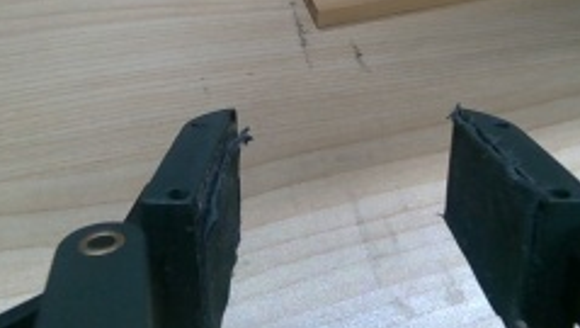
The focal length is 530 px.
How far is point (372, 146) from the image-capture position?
0.190m

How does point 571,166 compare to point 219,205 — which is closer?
point 219,205

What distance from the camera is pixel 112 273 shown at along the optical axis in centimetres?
6.5

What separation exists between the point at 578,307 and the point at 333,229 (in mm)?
99

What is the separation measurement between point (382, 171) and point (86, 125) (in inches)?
4.30

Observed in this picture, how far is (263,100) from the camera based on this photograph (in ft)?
0.661

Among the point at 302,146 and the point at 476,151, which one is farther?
the point at 302,146

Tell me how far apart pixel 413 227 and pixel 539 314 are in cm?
9.3

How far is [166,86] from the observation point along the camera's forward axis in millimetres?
205

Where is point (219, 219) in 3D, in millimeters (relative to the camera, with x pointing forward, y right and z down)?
(88, -12, 9)

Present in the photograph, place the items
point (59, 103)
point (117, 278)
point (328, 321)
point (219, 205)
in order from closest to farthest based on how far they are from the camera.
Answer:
point (117, 278), point (219, 205), point (328, 321), point (59, 103)

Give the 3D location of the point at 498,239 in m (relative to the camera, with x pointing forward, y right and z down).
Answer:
(0.085, 0.033, 0.012)

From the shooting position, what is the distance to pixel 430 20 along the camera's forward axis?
0.228m

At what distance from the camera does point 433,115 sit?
198 millimetres

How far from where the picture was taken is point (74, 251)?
69mm

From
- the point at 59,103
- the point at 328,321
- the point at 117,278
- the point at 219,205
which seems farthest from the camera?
the point at 59,103

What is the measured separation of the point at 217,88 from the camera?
0.205 metres

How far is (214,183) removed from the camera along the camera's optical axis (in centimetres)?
8.5

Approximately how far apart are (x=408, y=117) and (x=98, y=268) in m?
0.151

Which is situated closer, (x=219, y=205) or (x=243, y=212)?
(x=219, y=205)

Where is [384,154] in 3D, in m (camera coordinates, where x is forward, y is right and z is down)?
(0.188, 0.034, -0.004)

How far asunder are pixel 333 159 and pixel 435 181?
0.117ft
